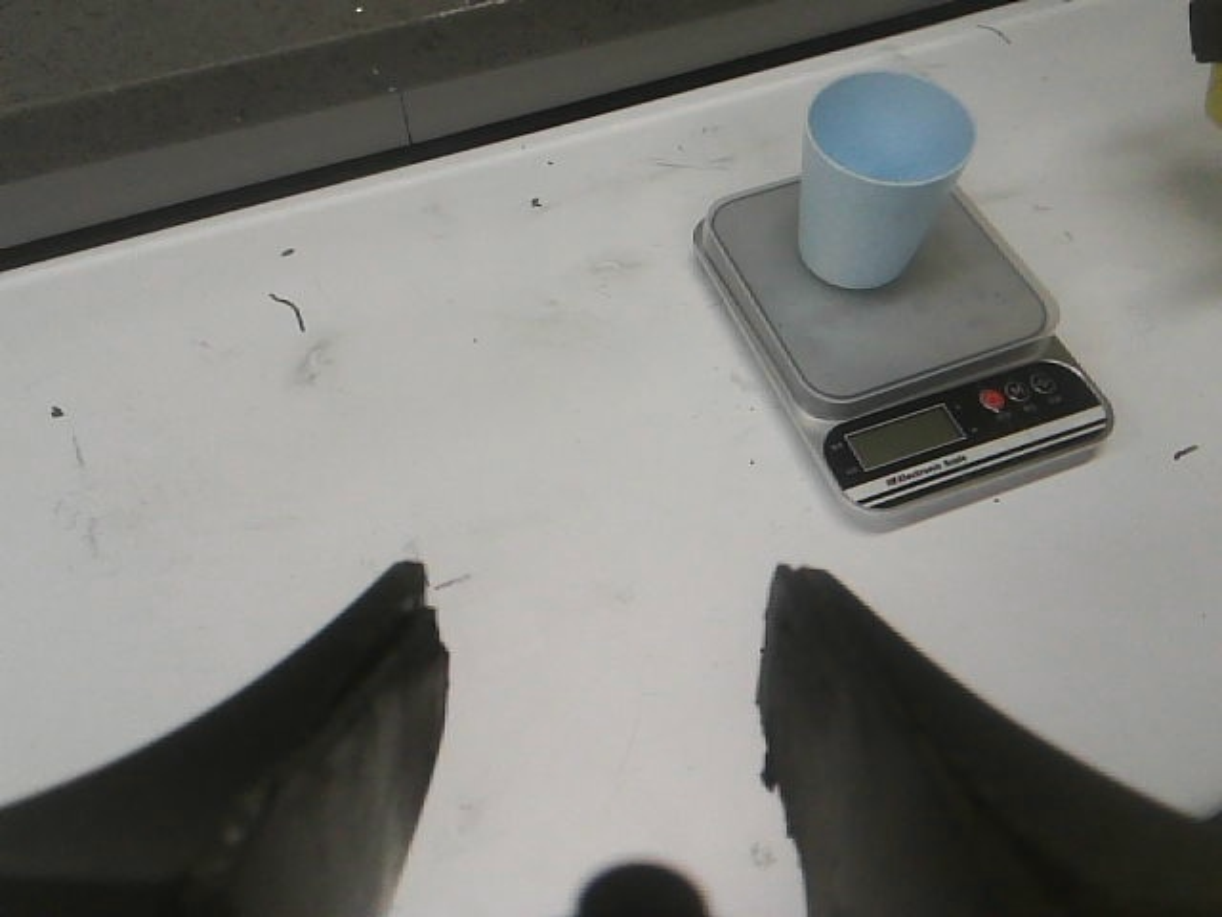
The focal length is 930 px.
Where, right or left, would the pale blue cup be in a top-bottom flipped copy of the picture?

right

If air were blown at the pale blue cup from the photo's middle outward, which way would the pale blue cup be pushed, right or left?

right

